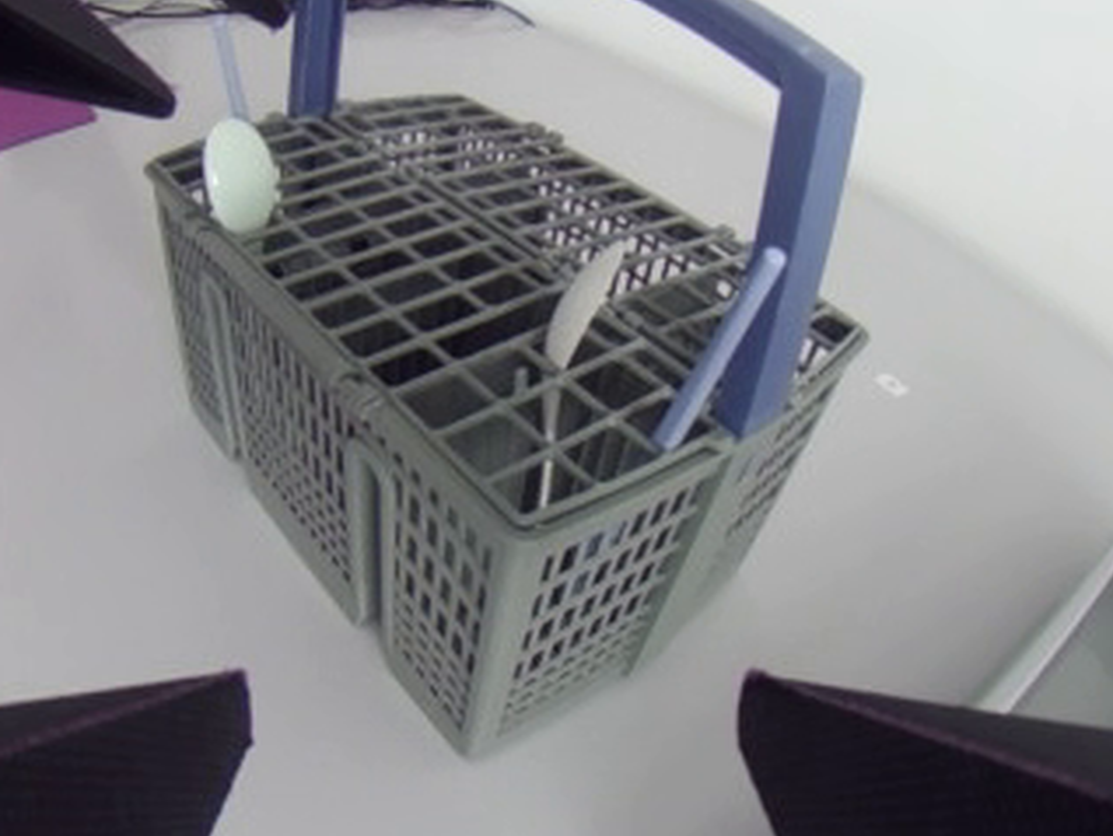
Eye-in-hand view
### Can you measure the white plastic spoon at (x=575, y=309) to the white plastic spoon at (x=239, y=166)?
It comes to 4.5 in.

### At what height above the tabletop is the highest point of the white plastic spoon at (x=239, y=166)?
Its top is 5.8 in up.

